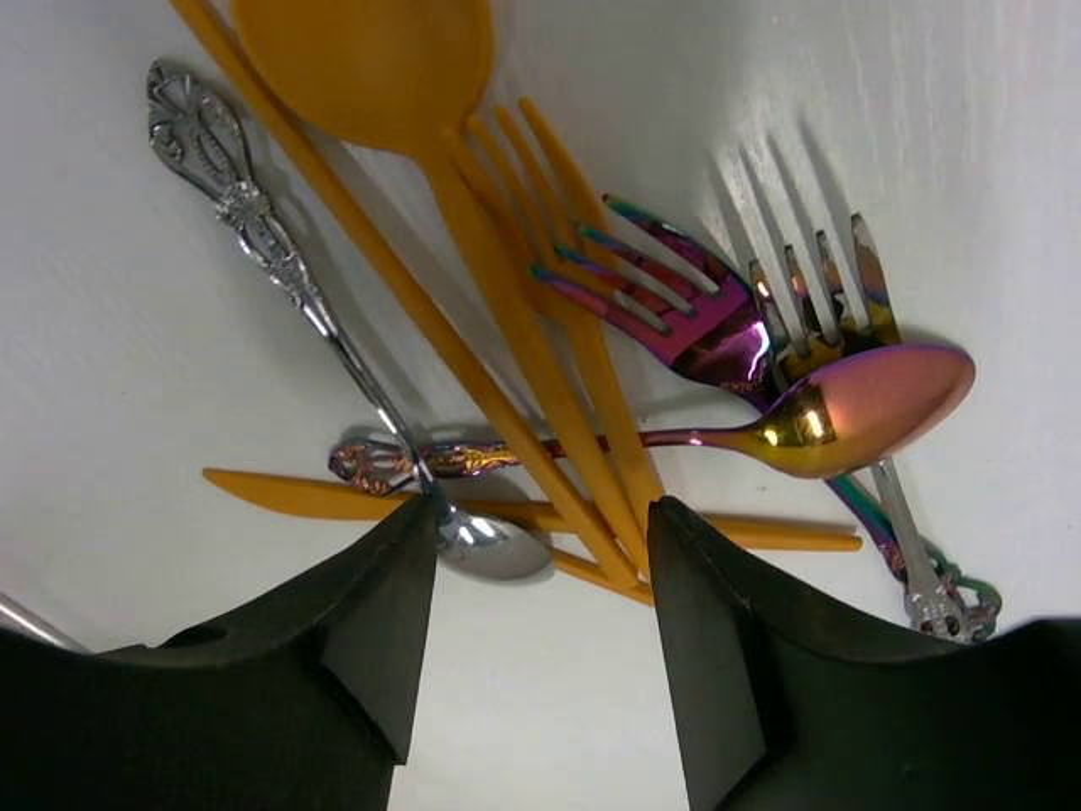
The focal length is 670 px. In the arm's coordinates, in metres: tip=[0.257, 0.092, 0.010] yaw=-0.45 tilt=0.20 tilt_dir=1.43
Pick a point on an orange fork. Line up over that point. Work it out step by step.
Orange fork: at (558, 203)
Where the gripper would land: (546, 444)
Gap right in the picture ≈ 0.002 m
Gap up in the picture ≈ 0.060 m
Picture right, in the arm's axes = (cos(yaw), sin(yaw)) = (cos(-0.45), sin(-0.45)) = (0.900, -0.435)
Picture up, in the arm's axes = (-sin(yaw), cos(yaw)) = (0.435, 0.900)
Move = gap right · picture right + gap up · picture up = 0.002 · (0.900, -0.435) + 0.060 · (0.435, 0.900) = (0.028, 0.053) m
New position = tip + move = (0.257, 0.092) + (0.028, 0.053) = (0.285, 0.145) m
Length of the move = √(0.028² + 0.053²) = 0.060 m
Lined up before moving (within 0.02 m)? 0.060 ≥ 0.02, so no
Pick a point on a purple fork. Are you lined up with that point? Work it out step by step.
Purple fork: at (676, 321)
Where the gripper would land: (546, 444)
Gap right in the picture ≈ 0.028 m
Gap up in the picture ≈ 0.034 m
Picture right, in the arm's axes = (cos(yaw), sin(yaw)) = (cos(-0.45), sin(-0.45)) = (0.900, -0.435)
Picture up, in the arm's axes = (-sin(yaw), cos(yaw)) = (0.435, 0.900)
Move = gap right · picture right + gap up · picture up = 0.028 · (0.900, -0.435) + 0.034 · (0.435, 0.900) = (0.040, 0.018) m
New position = tip + move = (0.257, 0.092) + (0.040, 0.018) = (0.297, 0.110) m
Length of the move = √(0.040² + 0.018²) = 0.044 m
Lined up (within 0.02 m)? 0.044 ≥ 0.02, so no
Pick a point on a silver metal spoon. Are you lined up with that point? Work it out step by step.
Silver metal spoon: at (271, 254)
Where the gripper would land: (546, 444)
Gap right in the picture ≈ -0.060 m
Gap up in the picture ≈ 0.048 m
Picture right, in the arm's axes = (cos(yaw), sin(yaw)) = (cos(-0.45), sin(-0.45)) = (0.900, -0.435)
Picture up, in the arm's axes = (-sin(yaw), cos(yaw)) = (0.435, 0.900)
Move = gap right · picture right + gap up · picture up = -0.060 · (0.900, -0.435) + 0.048 · (0.435, 0.900) = (-0.033, 0.069) m
New position = tip + move = (0.257, 0.092) + (-0.033, 0.069) = (0.224, 0.161) m
Length of the move = √((-0.033)² + 0.069²) = 0.076 m
Lined up (within 0.02 m)? 0.076 ≥ 0.02, so no
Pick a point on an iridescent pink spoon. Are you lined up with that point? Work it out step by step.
Iridescent pink spoon: at (870, 397)
Where the gripper would land: (546, 444)
Gap right in the picture ≈ 0.073 m
Gap up in the picture ≈ 0.020 m
Picture right, in the arm's axes = (cos(yaw), sin(yaw)) = (cos(-0.45), sin(-0.45)) = (0.900, -0.435)
Picture up, in the arm's axes = (-sin(yaw), cos(yaw)) = (0.435, 0.900)
Move = gap right · picture right + gap up · picture up = 0.073 · (0.900, -0.435) + 0.020 · (0.435, 0.900) = (0.074, -0.014) m
New position = tip + move = (0.257, 0.092) + (0.074, -0.014) = (0.331, 0.078) m
Length of the move = √(0.074² + (-0.014)²) = 0.075 m
Lined up (within 0.02 m)? 0.075 ≥ 0.02, so no
